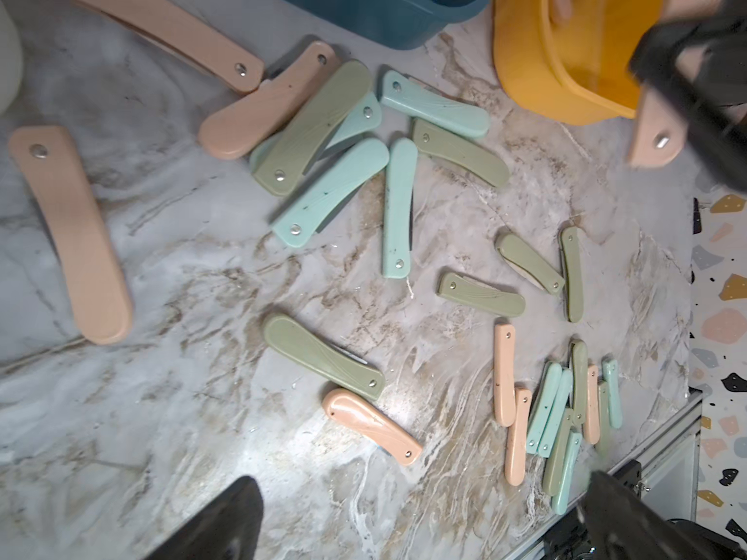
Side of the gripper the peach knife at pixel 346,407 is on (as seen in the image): left
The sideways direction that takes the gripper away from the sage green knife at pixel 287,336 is right.
